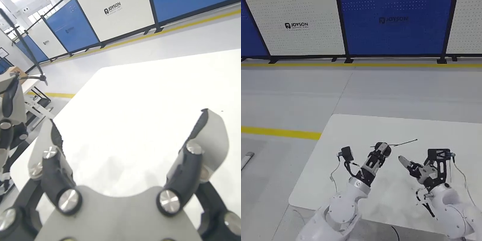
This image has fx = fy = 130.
(1) Give me the range from the camera to the point at x=122, y=145.
Solution: 32.5 centimeters
(2) Say the depth of the point at x=100, y=215.
Solution: 6.1 centimeters
(3) camera to the point at x=191, y=173 distance pls
Solution: 6.7 centimeters
